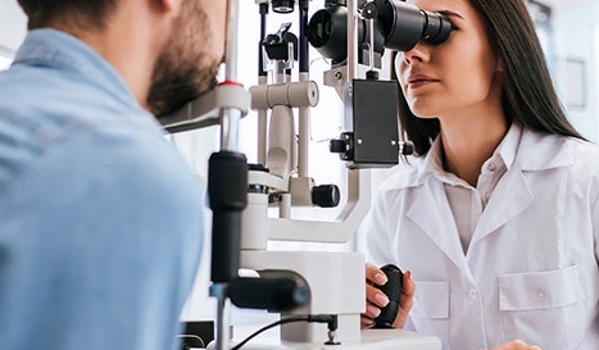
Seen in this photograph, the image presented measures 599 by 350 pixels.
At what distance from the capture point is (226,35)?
33.1 inches

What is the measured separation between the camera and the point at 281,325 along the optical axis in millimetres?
941

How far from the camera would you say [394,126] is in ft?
3.23

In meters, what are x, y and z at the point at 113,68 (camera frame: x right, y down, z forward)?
(-0.18, -0.10, 0.69)

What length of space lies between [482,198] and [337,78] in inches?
23.7

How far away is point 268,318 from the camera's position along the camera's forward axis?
207 cm

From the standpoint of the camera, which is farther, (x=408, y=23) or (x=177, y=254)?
(x=408, y=23)

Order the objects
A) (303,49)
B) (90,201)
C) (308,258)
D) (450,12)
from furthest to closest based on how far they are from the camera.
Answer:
(450,12), (303,49), (308,258), (90,201)

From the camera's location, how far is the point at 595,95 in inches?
105

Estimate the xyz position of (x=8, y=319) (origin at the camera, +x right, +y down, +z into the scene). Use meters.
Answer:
(-0.19, 0.09, 0.47)

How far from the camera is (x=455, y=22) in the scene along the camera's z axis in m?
1.42

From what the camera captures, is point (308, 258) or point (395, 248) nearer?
point (308, 258)

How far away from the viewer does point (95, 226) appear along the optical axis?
50 centimetres

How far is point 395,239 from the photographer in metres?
1.61

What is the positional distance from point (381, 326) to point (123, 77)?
2.12 feet

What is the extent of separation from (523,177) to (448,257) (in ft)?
0.73

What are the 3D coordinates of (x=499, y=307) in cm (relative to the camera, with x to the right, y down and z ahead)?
(39, 26, 137)

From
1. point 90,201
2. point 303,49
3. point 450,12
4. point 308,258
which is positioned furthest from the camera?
point 450,12

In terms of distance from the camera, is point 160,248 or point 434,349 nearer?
point 160,248

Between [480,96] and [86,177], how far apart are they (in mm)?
1097

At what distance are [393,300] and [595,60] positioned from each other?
192 centimetres

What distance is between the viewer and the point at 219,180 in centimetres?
75

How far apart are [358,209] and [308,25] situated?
283 mm
